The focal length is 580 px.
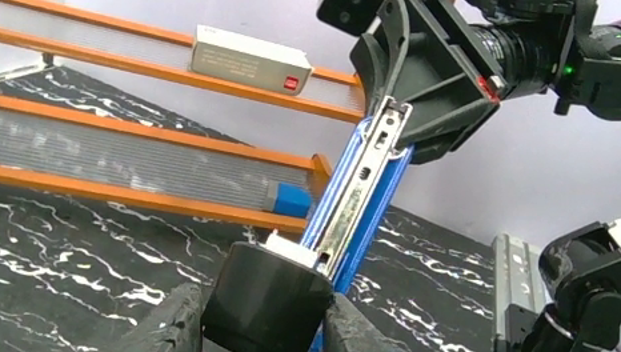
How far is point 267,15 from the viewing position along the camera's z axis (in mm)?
832

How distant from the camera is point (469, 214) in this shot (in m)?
0.847

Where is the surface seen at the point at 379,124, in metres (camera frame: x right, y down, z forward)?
(0.022, -0.016, 0.195)

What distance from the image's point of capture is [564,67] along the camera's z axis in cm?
43.8

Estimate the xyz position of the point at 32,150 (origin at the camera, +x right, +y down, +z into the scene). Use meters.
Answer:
(-0.305, -0.029, 0.616)

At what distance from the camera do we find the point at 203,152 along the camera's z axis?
29.73 inches

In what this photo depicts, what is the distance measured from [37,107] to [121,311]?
13.92 inches

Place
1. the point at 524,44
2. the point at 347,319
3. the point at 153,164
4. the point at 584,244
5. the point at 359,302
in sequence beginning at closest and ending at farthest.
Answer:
the point at 347,319 → the point at 524,44 → the point at 584,244 → the point at 359,302 → the point at 153,164

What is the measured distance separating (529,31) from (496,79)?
0.094 m

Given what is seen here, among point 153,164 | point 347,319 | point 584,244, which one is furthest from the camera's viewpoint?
point 153,164

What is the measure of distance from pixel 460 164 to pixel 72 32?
0.530 meters

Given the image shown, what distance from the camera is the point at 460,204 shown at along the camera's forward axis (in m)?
0.844

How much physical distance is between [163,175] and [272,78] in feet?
0.648

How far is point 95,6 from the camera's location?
2.943 ft

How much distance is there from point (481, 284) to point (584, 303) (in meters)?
0.203

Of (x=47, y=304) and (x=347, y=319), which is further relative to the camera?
(x=47, y=304)

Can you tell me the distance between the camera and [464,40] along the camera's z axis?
1.253ft

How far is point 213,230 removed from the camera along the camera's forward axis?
24.27 inches

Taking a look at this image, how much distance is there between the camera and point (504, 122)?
79.5 cm

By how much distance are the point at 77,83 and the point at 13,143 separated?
26.0 cm

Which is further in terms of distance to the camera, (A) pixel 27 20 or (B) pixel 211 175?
(B) pixel 211 175

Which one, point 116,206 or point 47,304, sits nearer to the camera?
point 47,304

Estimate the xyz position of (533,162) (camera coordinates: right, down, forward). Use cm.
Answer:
(30.0, -1.7, 80.4)
